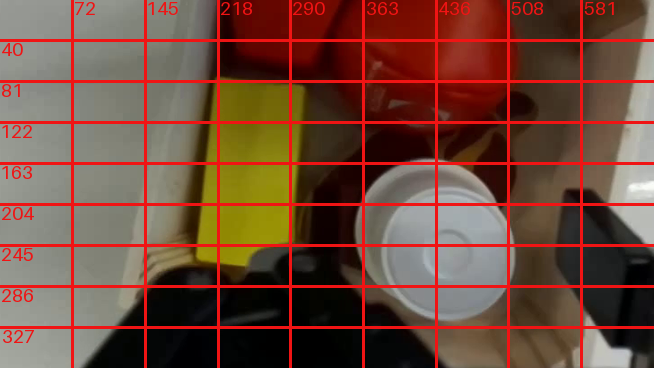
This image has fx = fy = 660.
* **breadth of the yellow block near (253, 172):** 3.1 centimetres
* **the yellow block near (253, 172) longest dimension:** 6.0 centimetres
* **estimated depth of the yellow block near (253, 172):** 21.3 centimetres
